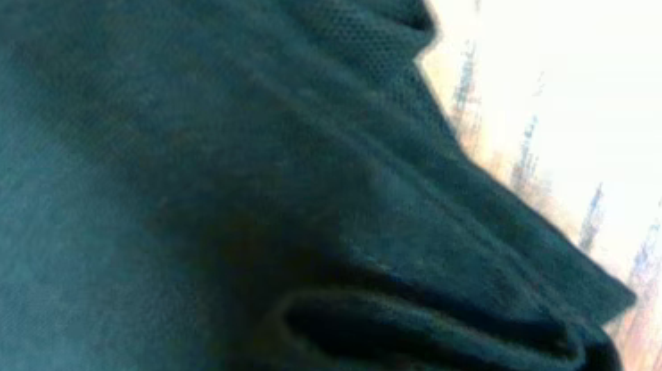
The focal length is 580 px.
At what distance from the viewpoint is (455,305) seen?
0.098 meters

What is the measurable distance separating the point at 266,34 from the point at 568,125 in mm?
48

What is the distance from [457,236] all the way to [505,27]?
0.031m

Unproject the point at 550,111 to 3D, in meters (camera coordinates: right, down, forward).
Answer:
(0.033, -0.011, 0.093)

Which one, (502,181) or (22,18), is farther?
(502,181)

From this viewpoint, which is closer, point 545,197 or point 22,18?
point 22,18

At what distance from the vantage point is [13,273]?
97 mm

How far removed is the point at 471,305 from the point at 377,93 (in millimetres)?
39

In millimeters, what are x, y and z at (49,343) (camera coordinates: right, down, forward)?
(-54, 30, 104)

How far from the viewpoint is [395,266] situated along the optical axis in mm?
95

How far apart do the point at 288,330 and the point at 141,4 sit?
0.057 metres

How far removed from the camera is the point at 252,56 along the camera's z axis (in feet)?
0.261

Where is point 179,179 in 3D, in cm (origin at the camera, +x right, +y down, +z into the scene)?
(-2.4, -0.1, 8.9)

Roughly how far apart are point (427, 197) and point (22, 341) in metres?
0.080

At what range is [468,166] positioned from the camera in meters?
0.089

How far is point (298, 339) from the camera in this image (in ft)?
0.322

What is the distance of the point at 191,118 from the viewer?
0.084m

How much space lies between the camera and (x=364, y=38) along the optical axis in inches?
3.09

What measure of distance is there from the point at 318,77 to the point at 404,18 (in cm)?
1.4

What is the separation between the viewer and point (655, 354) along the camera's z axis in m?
0.112
